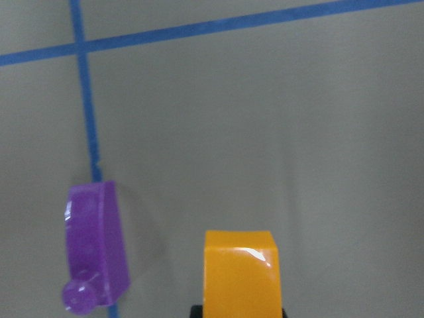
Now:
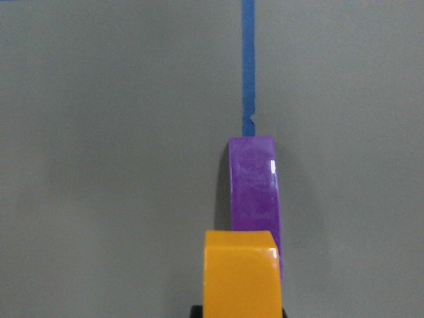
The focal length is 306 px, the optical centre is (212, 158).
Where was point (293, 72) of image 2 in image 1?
[128, 121]
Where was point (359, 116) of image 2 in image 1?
[186, 154]
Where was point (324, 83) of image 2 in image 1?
[154, 128]
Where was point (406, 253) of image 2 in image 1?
hidden
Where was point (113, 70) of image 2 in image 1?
out of view
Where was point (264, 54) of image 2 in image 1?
[102, 108]
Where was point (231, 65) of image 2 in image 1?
[77, 120]
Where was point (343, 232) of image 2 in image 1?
[182, 255]
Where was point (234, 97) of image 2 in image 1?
[82, 148]
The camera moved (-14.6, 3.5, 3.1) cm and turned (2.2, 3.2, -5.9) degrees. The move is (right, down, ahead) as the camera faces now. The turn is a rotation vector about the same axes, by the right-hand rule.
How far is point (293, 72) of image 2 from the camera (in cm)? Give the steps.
In image 1: (128, 121)
Lens distortion: small
With the camera's turn undone = (128, 121) rotated by (-2.2, -3.2, 5.9) degrees = (113, 123)
Parallax in x = 113 - 293 = -180 px
Pixels from centre = 113 - 212 = -99 px
Depth = (focal length · move right - pixels from centre · move ahead) / parallax = (306 · (-14.6) - (-99) · 3.1) / (-180) = (-4467.6 - (-306.9)) / (-180) = -4160.7 / (-180) = 23.1 cm
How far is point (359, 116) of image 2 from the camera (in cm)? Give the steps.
In image 1: (186, 154)
Lens distortion: small
With the camera's turn undone = (186, 154) rotated by (-2.2, -3.2, 5.9) degrees = (169, 162)
Parallax in x = 169 - 359 = -190 px
Pixels from centre = 169 - 212 = -43 px
Depth = (focal length · move right - pixels from centre · move ahead) / parallax = (306 · (-14.6) - (-43) · 3.1) / (-190) = (-4467.6 - (-133.3)) / (-190) = -4334.3 / (-190) = 22.8 cm
